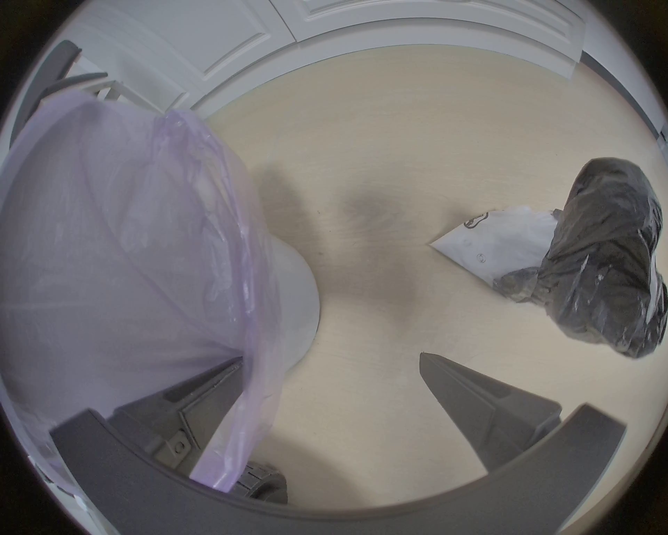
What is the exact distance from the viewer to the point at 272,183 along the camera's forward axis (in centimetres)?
28.1

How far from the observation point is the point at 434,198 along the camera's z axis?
0.185 metres

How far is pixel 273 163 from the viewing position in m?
0.290

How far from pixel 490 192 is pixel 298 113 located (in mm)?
376

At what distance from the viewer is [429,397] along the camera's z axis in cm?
15.0

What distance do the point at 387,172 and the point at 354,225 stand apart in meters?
0.084

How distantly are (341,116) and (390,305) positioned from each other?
0.317 m

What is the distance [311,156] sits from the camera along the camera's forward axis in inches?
10.31

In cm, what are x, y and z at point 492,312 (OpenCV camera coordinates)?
(16.2, 4.5, 14.3)

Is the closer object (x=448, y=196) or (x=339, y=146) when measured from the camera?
(x=448, y=196)

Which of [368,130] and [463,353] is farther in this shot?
[368,130]

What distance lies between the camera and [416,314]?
17.3 centimetres

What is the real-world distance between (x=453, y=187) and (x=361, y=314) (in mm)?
184

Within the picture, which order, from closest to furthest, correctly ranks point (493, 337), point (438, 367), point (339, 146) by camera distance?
point (438, 367) → point (493, 337) → point (339, 146)

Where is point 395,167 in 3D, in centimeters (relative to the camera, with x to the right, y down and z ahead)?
(8.0, -13.0, 20.9)

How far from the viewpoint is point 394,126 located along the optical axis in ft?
0.720

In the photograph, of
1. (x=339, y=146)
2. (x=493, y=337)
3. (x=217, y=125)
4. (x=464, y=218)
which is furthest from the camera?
(x=217, y=125)

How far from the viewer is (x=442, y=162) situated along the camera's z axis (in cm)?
18.7

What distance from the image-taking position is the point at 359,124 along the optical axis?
24.2 centimetres

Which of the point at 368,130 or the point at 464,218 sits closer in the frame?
the point at 464,218

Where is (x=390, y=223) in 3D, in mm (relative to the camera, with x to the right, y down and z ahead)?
(66, -51, 200)

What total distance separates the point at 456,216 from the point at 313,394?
0.271 meters

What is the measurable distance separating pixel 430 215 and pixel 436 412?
0.217 m
